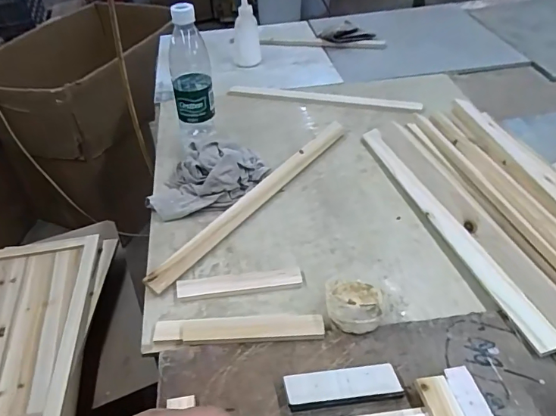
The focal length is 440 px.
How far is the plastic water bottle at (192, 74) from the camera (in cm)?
69.3
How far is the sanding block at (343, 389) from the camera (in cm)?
43.9
